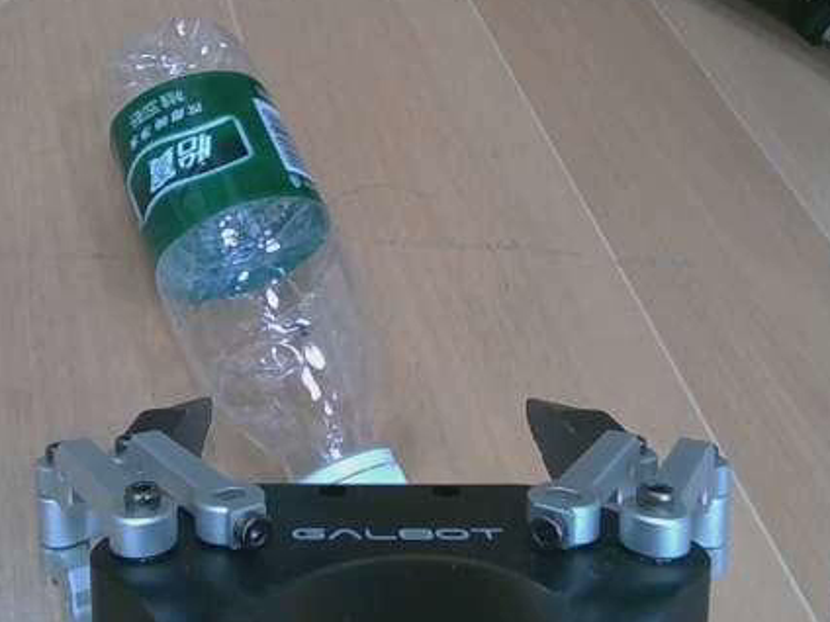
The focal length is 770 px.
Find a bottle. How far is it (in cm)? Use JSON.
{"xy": [253, 284], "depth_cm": 23.4}
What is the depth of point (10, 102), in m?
0.305
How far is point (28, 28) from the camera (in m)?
0.331
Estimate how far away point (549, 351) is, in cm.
30.5
